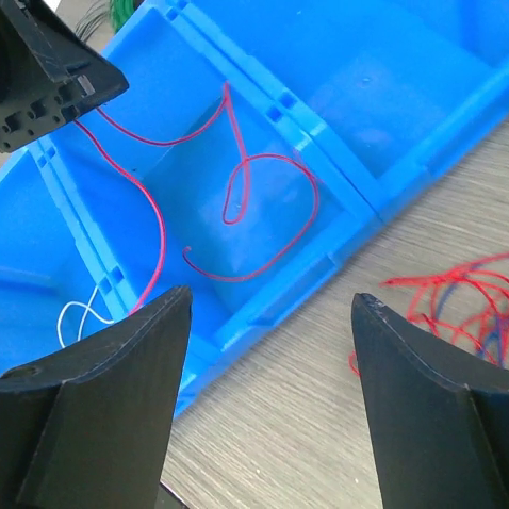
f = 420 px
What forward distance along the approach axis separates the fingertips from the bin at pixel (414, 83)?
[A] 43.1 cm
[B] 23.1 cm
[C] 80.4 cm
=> [B] 23.1 cm
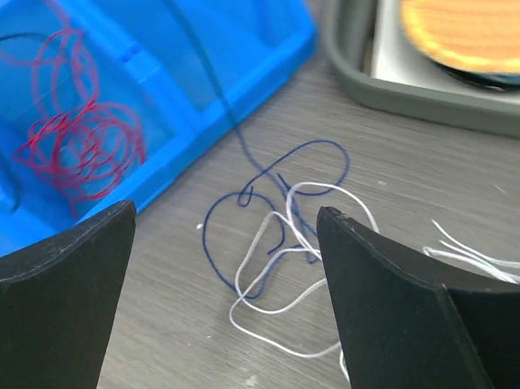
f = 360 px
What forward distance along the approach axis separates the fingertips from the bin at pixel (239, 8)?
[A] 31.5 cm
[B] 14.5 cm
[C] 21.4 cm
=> [A] 31.5 cm
